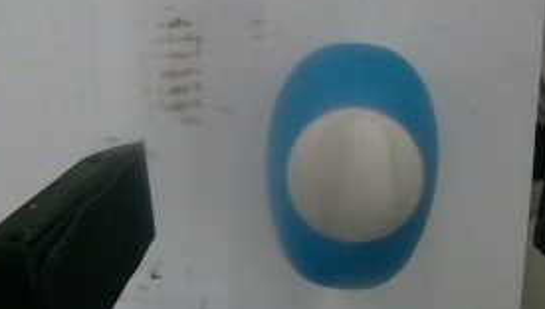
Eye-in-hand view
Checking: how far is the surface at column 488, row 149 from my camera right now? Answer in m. 0.274 metres
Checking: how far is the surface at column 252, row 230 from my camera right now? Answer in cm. 30.7 centimetres
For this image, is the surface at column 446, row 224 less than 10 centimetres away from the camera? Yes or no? no
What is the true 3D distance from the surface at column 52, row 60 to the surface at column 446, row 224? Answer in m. 0.297 metres
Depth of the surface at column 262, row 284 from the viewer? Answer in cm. 31.2 centimetres
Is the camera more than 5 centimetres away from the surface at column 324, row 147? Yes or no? yes
